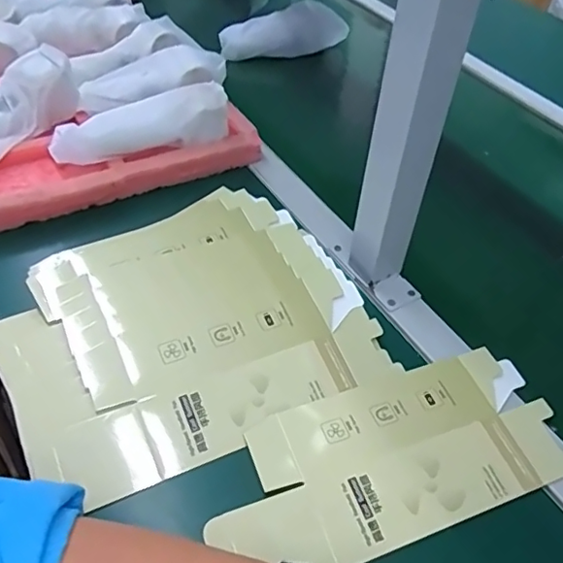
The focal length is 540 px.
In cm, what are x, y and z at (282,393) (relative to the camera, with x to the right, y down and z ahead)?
(0.1, 8.7, 42.1)

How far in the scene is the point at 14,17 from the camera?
2.425ft

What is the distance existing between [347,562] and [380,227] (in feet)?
0.870

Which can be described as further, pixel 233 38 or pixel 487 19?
pixel 487 19

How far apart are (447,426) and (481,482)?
47 mm

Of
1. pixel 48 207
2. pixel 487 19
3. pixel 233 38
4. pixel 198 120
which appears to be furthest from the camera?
pixel 487 19

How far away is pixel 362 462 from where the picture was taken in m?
0.387

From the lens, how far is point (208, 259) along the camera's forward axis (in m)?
0.495

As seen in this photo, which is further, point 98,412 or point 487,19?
point 487,19

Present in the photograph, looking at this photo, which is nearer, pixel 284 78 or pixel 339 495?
pixel 339 495

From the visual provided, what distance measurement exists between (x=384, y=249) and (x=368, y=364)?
0.110 meters

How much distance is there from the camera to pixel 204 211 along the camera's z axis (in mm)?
539

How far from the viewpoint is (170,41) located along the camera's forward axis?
690 mm

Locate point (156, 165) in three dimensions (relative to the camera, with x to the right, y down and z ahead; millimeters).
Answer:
(-132, -123, 587)

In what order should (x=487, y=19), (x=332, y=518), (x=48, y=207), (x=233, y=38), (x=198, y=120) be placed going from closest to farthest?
(x=332, y=518)
(x=48, y=207)
(x=198, y=120)
(x=233, y=38)
(x=487, y=19)

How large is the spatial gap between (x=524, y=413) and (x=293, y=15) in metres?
0.687

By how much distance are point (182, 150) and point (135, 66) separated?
0.146 metres

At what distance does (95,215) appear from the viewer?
0.579 meters

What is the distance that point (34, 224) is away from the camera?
1.819 ft

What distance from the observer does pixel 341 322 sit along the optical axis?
1.521 ft

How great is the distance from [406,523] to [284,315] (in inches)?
7.31

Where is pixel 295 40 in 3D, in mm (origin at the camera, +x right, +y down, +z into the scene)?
(23, -375, 860)

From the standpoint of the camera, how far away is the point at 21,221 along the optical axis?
54.4 centimetres
